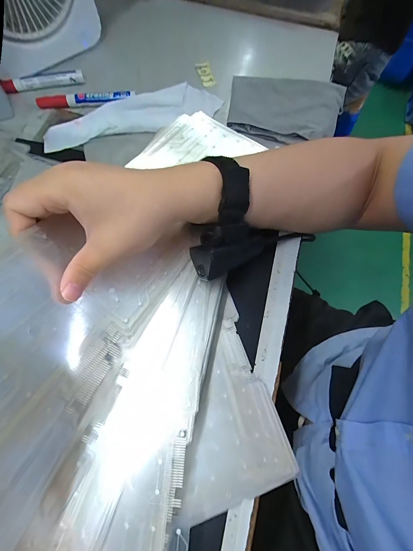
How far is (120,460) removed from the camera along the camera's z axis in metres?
0.198

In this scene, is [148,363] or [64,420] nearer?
[64,420]

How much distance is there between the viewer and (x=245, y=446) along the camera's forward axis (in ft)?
0.737

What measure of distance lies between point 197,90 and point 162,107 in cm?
6.4

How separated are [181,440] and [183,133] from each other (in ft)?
1.064

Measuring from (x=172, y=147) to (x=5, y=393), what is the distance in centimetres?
28.3

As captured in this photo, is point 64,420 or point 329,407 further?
point 329,407

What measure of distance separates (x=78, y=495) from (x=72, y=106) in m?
0.464

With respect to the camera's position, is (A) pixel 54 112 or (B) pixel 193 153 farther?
(A) pixel 54 112

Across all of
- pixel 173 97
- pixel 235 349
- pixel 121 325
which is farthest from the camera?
pixel 173 97

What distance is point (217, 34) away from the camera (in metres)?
0.458

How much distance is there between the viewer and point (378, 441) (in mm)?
271

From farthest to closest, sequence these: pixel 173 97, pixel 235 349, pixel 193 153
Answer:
1. pixel 173 97
2. pixel 193 153
3. pixel 235 349

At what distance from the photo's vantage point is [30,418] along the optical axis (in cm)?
16.8

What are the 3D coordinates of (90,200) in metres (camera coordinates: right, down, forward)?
(-0.080, -0.052, 0.179)

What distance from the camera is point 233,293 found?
0.906 ft

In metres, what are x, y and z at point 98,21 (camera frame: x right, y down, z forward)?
(-0.171, -0.404, 0.416)

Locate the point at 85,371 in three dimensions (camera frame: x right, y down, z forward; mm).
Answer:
(-93, 74, 200)

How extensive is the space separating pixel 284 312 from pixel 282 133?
0.864 ft

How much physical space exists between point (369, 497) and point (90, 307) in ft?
1.064

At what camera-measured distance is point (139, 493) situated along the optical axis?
0.192 metres

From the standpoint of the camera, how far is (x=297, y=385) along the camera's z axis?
440 millimetres

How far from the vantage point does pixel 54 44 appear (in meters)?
0.404
